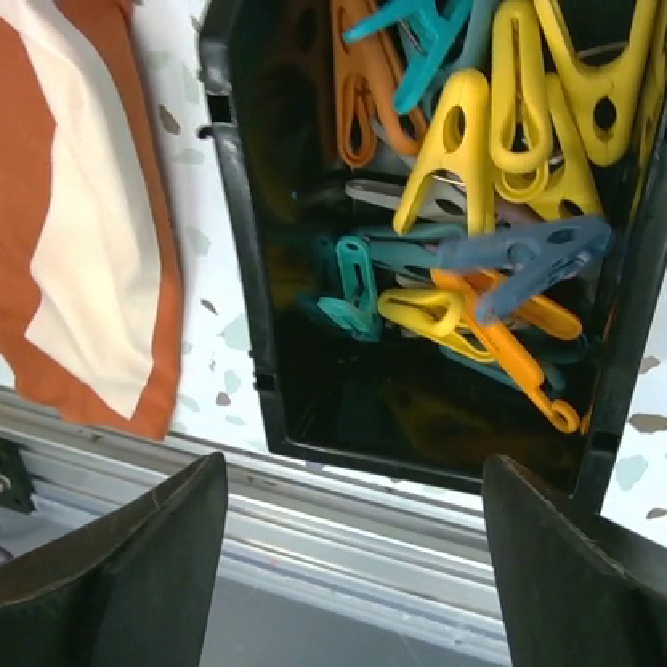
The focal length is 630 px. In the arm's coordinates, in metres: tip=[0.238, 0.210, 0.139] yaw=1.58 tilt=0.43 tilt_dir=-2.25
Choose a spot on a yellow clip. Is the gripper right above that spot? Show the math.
Yellow clip: pixel (590, 87)
Where the gripper would land: (447, 296)
Gap right in the image ≈ 0.036 m
Gap up in the image ≈ 0.069 m
Image right, in the arm's axes = (cos(yaw), sin(yaw)) = (cos(1.58), sin(1.58)) = (-0.009, 1.000)
Image up, in the arm's axes = (-sin(yaw), cos(yaw)) = (-1.000, -0.009)
Move = gap right * image right + gap up * image up = 0.036 * (-0.009, 1.000) + 0.069 * (-1.000, -0.009) = (-0.069, 0.035) m
Goal = tip + move = (0.238, 0.210) + (-0.069, 0.035) = (0.169, 0.245) m
Distance to move = sqrt((-0.069)^2 + 0.035^2) = 0.077 m
Lined up (within 0.02 m)? 0.077 >= 0.02, so no
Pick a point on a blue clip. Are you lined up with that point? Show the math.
Blue clip: pixel (547, 252)
Where the gripper would land: (447, 296)
Gap right in the image ≈ 0.032 m
Gap up in the image ≈ 0.020 m
Image right, in the arm's axes = (cos(yaw), sin(yaw)) = (cos(1.58), sin(1.58)) = (-0.009, 1.000)
Image up, in the arm's axes = (-sin(yaw), cos(yaw)) = (-1.000, -0.009)
Move = gap right * image right + gap up * image up = 0.032 * (-0.009, 1.000) + 0.020 * (-1.000, -0.009) = (-0.020, 0.032) m
Goal = tip + move = (0.238, 0.210) + (-0.020, 0.032) = (0.218, 0.242) m
Distance to move = sqrt((-0.020)^2 + 0.032^2) = 0.038 m
Lined up (within 0.02 m)? 0.038 >= 0.02, so no
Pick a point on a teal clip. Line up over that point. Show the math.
Teal clip: pixel (355, 313)
Where the gripper would land: (447, 296)
Gap right in the image ≈ -0.034 m
Gap up in the image ≈ -0.013 m
Image right, in the arm's axes = (cos(yaw), sin(yaw)) = (cos(1.58), sin(1.58)) = (-0.009, 1.000)
Image up, in the arm's axes = (-sin(yaw), cos(yaw)) = (-1.000, -0.009)
Move = gap right * image right + gap up * image up = -0.034 * (-0.009, 1.000) + (-0.013) * (-1.000, -0.009) = (0.013, -0.034) m
Goal = tip + move = (0.238, 0.210) + (0.013, -0.034) = (0.251, 0.176) m
Distance to move = sqrt(0.013^2 + (-0.034)^2) = 0.036 m
Lined up before the move (within 0.02 m)? 0.036 >= 0.02, so no
